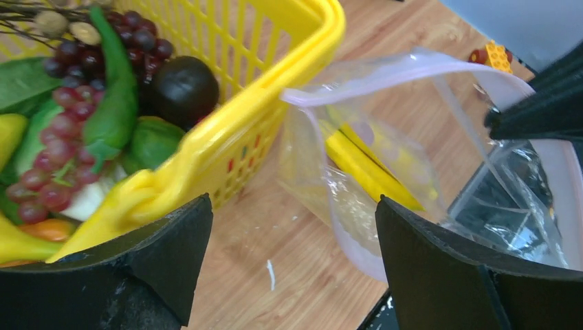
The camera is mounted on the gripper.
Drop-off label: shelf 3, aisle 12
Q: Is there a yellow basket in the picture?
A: Yes, there is a yellow plastic basket in the picture.
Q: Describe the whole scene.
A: A yellow plastic basket on the left holds grapes and assorted fruit and vegetables, some of which look artificial. Beside it on a wooden surface is an open, see-through plastic bag with a long yellow item inside. Dark gripper fingers reach in from the bottom edge, and another dark, spiky-looking object comes in from the right.
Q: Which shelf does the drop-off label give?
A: The drop-off label gives shelf 3.
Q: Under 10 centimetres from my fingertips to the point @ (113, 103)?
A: no
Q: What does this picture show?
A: It shows a gripper over a wooden surface, with a basket of fruit and vegetables beside an open plastic bag that has something yellow in it.
